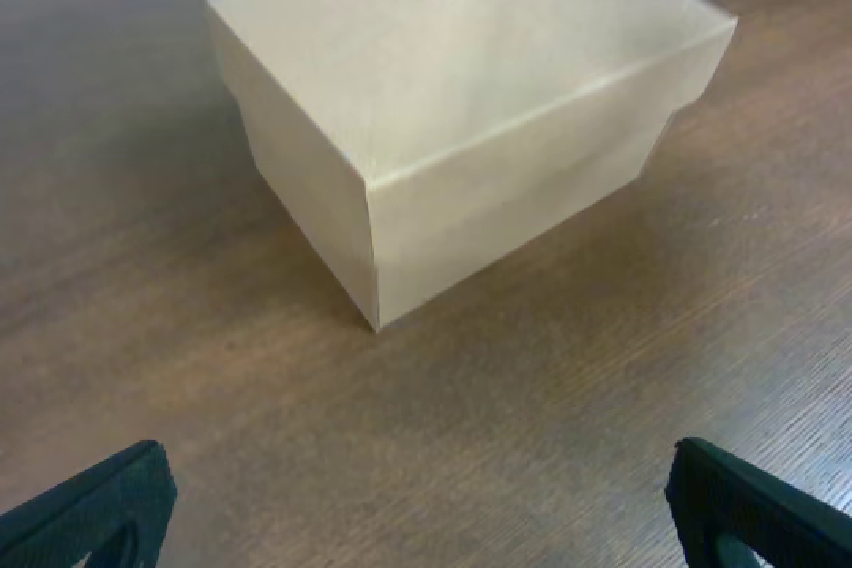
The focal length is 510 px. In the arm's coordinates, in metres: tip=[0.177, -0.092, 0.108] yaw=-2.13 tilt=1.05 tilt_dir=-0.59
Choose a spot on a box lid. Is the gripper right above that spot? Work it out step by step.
Box lid: pixel (414, 76)
Going straight down, the gripper lands at: (407, 549)
Gap right in the image: about -0.002 m
Gap up in the image: about 0.147 m
Image right, in the arm's axes = (cos(yaw), sin(yaw)) = (cos(-2.13), sin(-2.13)) = (-0.531, -0.848)
Image up, in the arm's axes = (-sin(yaw), cos(yaw)) = (0.848, -0.531)
Move = gap right * image right + gap up * image up = -0.002 * (-0.531, -0.848) + 0.147 * (0.848, -0.531) = (0.126, -0.076) m
Target = tip + move = (0.177, -0.092) + (0.126, -0.076) = (0.303, -0.168) m
Distance to move = sqrt(0.126^2 + (-0.076)^2) = 0.147 m
Lined up (within 0.02 m)? 0.147 >= 0.02, so no
